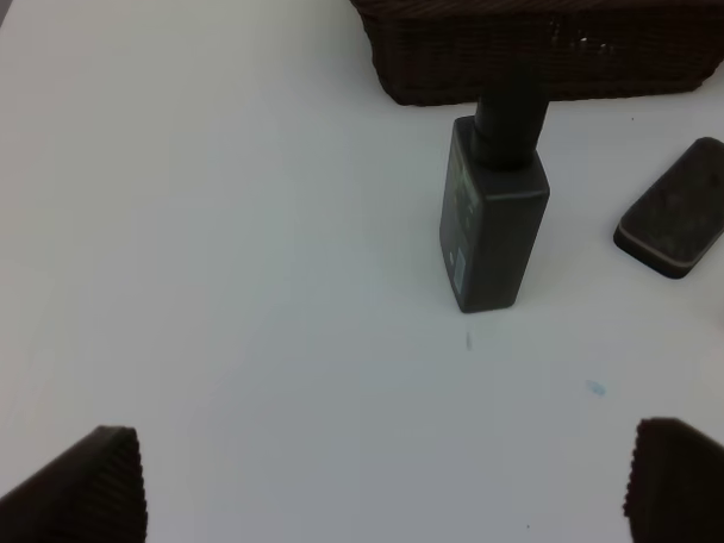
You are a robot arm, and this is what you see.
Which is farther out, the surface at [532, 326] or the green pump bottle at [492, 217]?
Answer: The surface at [532, 326]
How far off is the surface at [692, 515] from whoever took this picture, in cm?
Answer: 10.4 centimeters
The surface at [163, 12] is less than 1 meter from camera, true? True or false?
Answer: True
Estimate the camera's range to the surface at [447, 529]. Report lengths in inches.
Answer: 13.6 inches
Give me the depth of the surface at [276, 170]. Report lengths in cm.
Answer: 47.9 centimeters
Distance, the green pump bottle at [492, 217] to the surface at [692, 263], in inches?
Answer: 6.0 inches
